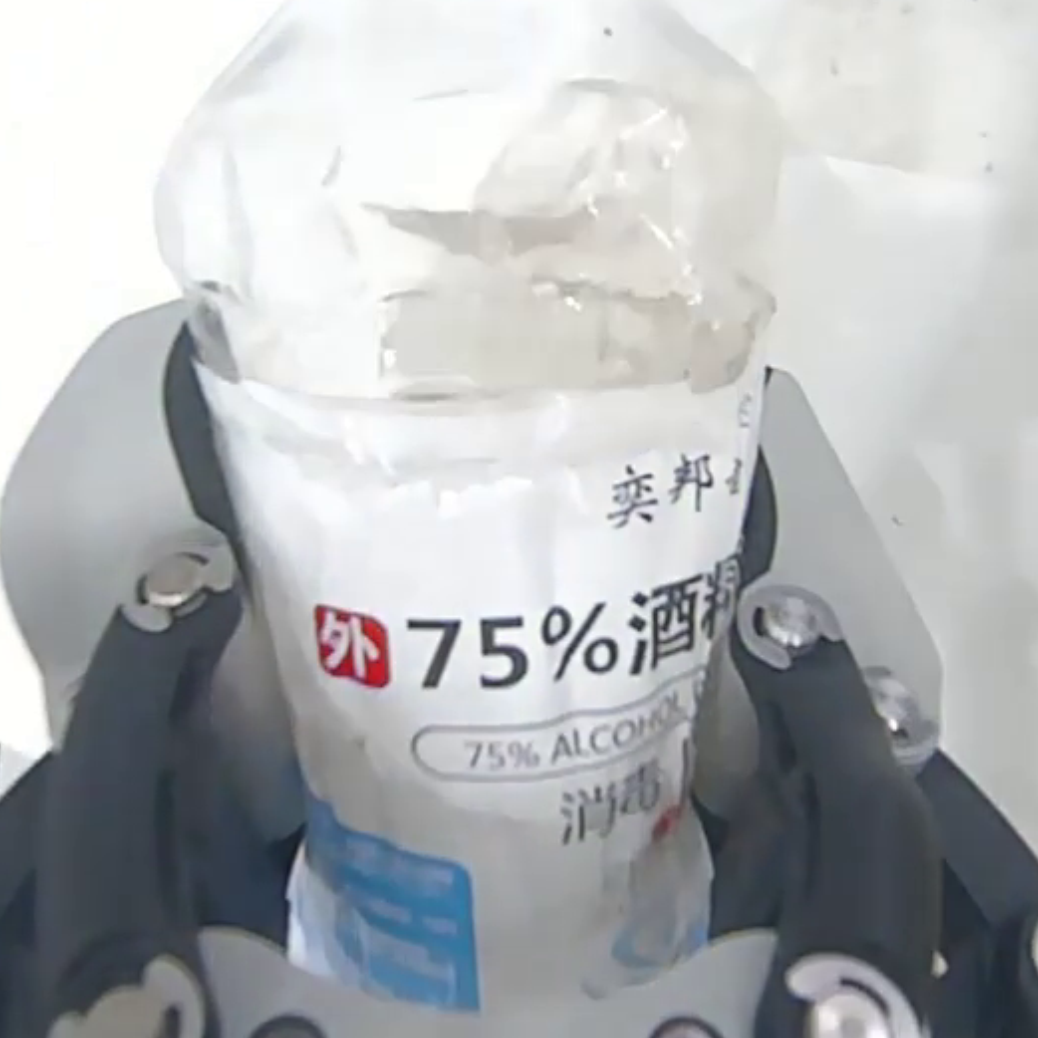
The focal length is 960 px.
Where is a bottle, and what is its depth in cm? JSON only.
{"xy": [465, 220], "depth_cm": 7.9}
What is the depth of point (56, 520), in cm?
10.6
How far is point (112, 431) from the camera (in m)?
0.110
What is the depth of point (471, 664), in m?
0.087
